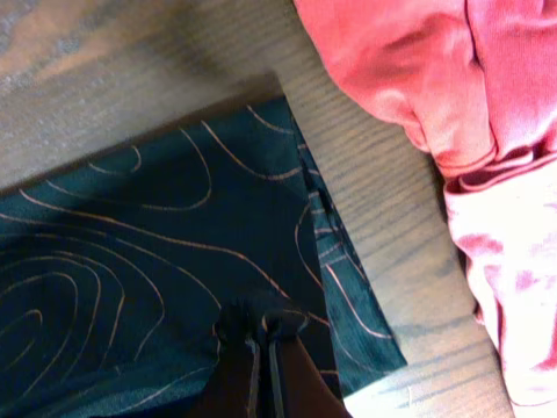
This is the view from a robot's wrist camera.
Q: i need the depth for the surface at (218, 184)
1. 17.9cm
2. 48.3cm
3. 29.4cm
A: 1
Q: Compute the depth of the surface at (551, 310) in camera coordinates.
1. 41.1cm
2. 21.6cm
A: 2
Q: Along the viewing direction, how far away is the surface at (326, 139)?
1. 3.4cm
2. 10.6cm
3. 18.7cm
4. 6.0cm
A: 3
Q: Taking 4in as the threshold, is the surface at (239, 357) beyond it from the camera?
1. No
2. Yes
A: 1
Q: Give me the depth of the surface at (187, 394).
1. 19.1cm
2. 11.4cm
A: 1
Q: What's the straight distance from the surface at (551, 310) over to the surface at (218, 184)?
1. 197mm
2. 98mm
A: 1
